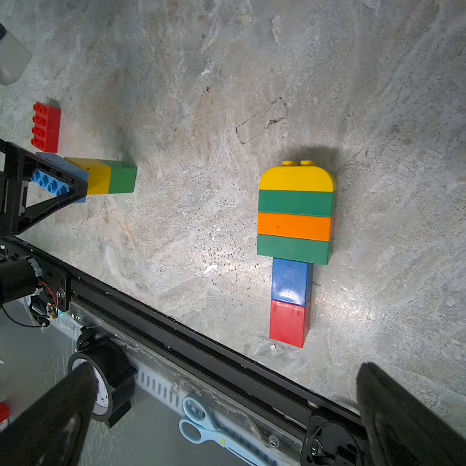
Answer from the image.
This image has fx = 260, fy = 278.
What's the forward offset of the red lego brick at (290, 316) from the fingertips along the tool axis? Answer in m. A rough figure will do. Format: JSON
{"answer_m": 0.12}

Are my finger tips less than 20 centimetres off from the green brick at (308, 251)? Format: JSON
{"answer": true}

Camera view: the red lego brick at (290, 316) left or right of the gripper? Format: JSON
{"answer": "right"}

